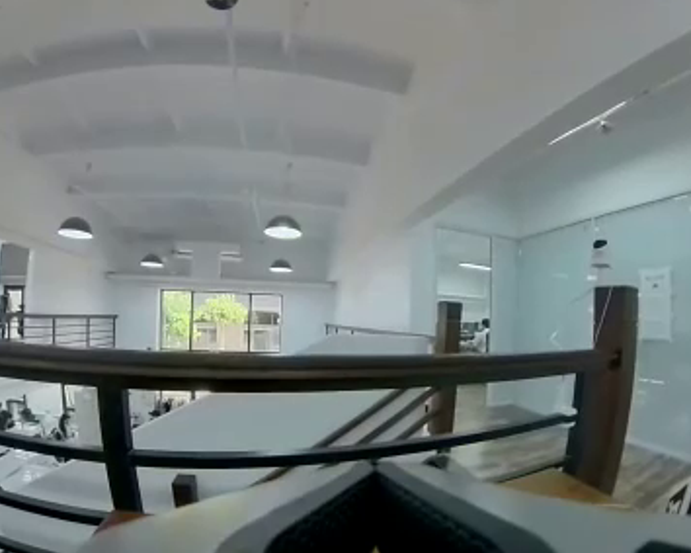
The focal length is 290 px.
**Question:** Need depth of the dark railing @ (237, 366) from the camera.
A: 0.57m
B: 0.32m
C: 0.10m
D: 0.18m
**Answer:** A

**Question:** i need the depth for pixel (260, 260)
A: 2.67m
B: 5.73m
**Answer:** B

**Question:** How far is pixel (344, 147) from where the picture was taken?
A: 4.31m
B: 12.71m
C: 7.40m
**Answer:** A

